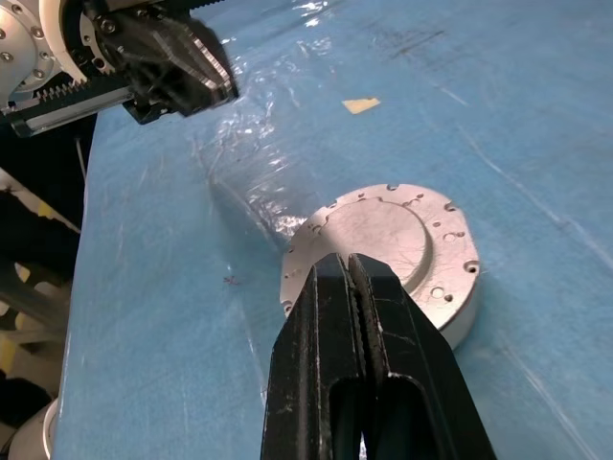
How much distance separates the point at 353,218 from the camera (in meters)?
0.180

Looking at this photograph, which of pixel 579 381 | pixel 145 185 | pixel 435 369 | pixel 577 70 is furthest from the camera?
pixel 145 185

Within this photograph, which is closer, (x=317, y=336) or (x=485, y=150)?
(x=317, y=336)

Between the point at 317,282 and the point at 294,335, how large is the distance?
0.044 ft

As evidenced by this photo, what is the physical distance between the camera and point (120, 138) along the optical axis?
1.498ft

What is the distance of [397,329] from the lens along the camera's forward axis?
67 mm

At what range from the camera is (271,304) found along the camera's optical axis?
0.724ft

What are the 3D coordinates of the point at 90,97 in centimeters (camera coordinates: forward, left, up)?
(15.1, 8.7, 5.5)

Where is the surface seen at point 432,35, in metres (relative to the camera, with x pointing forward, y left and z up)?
(0.369, -0.126, 0.195)

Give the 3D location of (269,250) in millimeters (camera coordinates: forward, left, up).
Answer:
(250, 23, -12)

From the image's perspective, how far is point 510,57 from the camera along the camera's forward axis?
30.4cm

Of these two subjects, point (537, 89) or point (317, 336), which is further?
point (537, 89)

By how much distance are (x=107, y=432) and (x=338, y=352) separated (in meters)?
0.199

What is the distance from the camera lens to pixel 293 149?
319mm

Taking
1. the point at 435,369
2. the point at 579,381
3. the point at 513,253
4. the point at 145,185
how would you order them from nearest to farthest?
the point at 435,369 < the point at 579,381 < the point at 513,253 < the point at 145,185

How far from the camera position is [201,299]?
0.241 metres

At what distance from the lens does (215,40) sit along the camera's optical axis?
4.32 inches

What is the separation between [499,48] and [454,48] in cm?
3.9

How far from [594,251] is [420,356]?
17.1cm

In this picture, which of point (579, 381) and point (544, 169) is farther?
point (544, 169)

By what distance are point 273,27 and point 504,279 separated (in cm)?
48.1

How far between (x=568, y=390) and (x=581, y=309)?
39 millimetres

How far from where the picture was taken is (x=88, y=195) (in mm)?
391
